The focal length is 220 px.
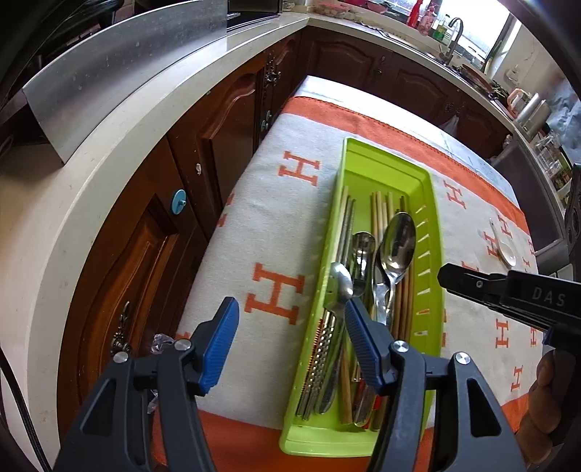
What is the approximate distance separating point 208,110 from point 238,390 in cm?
35.3

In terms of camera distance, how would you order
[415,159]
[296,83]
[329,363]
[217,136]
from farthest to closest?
[296,83] → [217,136] → [415,159] → [329,363]

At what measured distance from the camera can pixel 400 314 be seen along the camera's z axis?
19.5cm

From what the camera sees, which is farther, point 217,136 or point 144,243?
point 217,136

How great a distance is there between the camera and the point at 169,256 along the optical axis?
1.022ft

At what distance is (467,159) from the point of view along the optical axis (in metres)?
0.375

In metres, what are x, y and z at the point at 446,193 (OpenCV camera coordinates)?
(0.257, -0.086, 0.290)

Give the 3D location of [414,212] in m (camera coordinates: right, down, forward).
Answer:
(0.156, -0.041, 0.243)

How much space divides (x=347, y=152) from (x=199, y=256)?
0.344 m

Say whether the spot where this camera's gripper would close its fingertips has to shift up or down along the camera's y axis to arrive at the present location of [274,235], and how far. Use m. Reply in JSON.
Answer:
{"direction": "up", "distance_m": 0.045}

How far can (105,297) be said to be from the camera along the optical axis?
7.03 inches

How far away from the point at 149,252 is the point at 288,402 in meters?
0.244

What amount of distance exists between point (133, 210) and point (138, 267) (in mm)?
78

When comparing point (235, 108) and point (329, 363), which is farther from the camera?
point (235, 108)

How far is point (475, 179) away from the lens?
0.335 meters

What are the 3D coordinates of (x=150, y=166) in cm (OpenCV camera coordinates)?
(-15.2, -8.8, 20.0)

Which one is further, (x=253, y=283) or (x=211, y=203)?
(x=211, y=203)

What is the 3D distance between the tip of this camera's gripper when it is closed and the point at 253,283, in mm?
70

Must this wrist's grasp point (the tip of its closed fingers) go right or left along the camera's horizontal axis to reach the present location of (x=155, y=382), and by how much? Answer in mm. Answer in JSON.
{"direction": "left", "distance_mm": 50}

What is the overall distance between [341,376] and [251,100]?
1.806ft

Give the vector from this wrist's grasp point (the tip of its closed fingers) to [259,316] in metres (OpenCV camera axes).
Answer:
(-0.025, 0.025, 0.052)

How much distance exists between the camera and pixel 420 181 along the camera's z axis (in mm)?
243

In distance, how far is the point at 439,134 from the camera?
0.388 meters

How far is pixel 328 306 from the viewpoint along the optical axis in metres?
0.186

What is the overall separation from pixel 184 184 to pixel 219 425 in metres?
0.306

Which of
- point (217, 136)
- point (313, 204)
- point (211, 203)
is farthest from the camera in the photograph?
point (211, 203)

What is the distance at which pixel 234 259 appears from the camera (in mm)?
200
